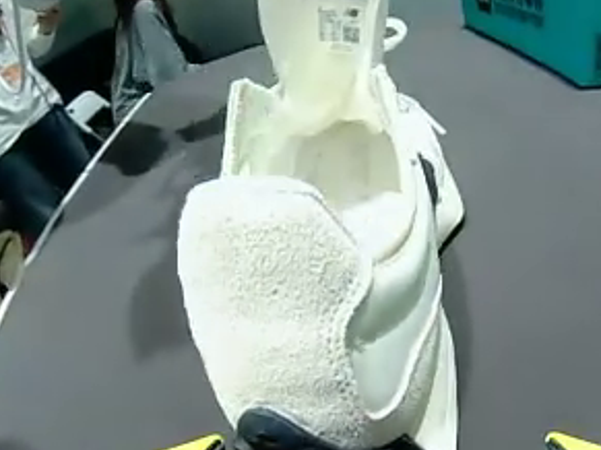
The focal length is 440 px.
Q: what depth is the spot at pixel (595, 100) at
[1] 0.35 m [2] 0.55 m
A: 1
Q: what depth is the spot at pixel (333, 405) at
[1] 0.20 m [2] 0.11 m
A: 2
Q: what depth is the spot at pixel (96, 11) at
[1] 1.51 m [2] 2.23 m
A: 2
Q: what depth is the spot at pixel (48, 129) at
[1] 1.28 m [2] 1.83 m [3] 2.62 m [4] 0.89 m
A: 1
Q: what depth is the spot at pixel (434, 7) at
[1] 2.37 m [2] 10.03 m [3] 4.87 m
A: 1
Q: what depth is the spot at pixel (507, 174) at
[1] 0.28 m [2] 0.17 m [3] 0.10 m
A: 1
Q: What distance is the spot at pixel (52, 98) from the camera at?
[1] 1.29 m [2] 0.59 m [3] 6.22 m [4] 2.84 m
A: 1
